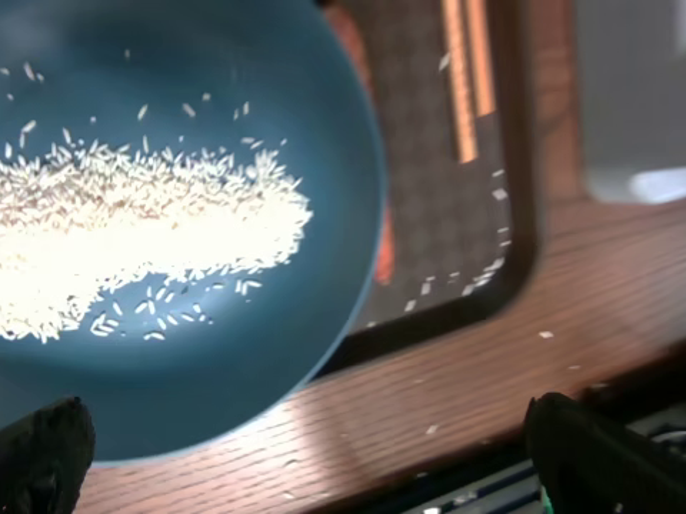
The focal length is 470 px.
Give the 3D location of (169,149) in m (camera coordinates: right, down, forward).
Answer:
(-0.076, -0.047, 0.197)

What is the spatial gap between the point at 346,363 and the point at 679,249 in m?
0.242

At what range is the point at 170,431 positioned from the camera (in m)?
0.189

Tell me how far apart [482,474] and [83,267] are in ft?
0.833

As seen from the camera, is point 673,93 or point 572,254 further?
point 572,254

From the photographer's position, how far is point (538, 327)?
0.971 ft

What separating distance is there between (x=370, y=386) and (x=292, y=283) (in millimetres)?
83

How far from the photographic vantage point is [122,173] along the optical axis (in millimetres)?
193

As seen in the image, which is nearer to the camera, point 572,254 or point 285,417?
point 285,417

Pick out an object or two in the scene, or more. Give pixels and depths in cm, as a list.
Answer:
- rice [105,236]: 19.6 cm
- dish [133,214]: 19.8 cm

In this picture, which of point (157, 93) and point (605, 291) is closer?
point (157, 93)

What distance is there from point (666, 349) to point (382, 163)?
0.275 meters

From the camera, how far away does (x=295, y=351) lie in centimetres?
20.4

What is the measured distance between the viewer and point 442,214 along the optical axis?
0.253 metres

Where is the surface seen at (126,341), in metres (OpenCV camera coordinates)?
(-0.101, 0.040, 0.209)

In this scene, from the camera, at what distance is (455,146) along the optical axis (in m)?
0.246

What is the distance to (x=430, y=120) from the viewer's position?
23.9 cm

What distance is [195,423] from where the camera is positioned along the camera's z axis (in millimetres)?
191
